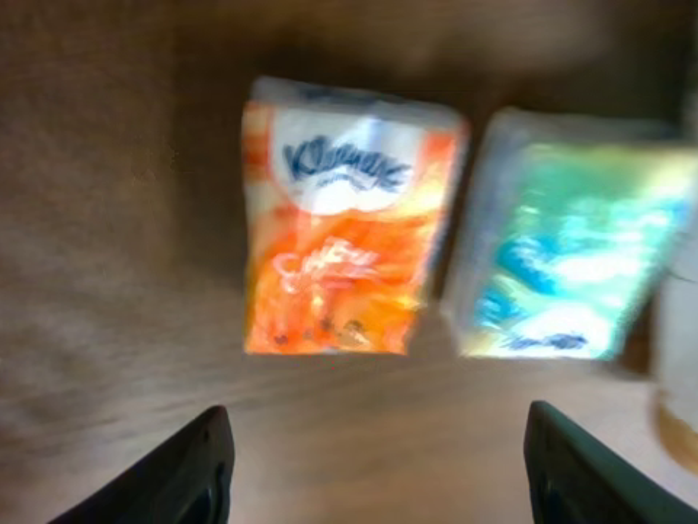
The distance between the lens and the surface at (229, 184) is 14 cm.
The 3D distance between the surface at (624, 211) and the surface at (252, 224) comes to 9 cm.
As far as I can tell, the surface at (650, 35) is 12 cm from the camera.
Relative to the camera, the surface at (624, 211) sits at a depth of 11 cm.
